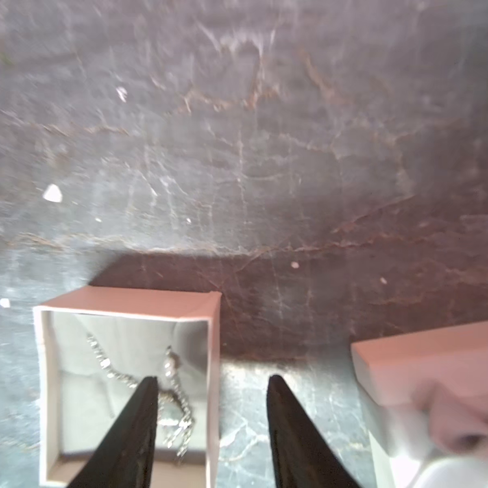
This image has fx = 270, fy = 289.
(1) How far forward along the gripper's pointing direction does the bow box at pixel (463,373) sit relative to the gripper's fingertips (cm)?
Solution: 0.8 cm
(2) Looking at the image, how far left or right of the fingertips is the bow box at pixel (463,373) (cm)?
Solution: Right 9.4 cm
